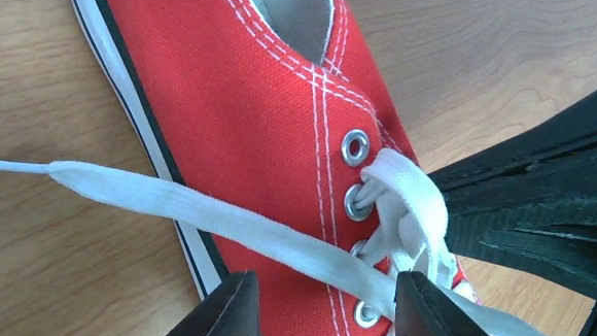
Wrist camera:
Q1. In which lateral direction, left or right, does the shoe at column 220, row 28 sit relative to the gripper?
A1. left

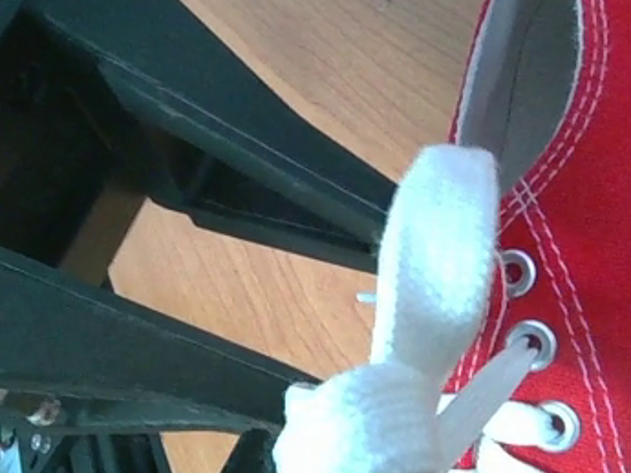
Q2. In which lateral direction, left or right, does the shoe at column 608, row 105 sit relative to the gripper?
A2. right

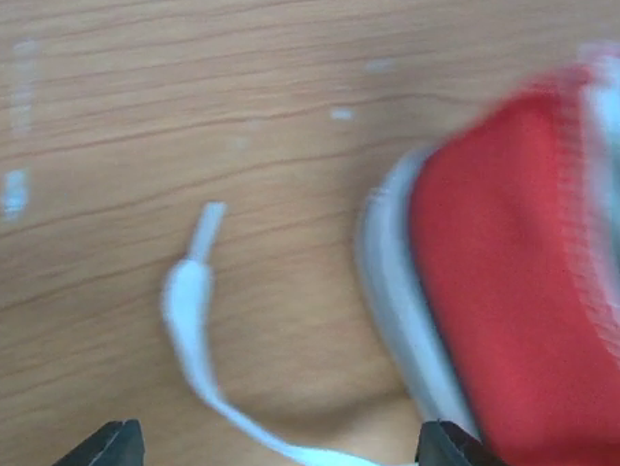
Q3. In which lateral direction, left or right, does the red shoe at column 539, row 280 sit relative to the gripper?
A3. right

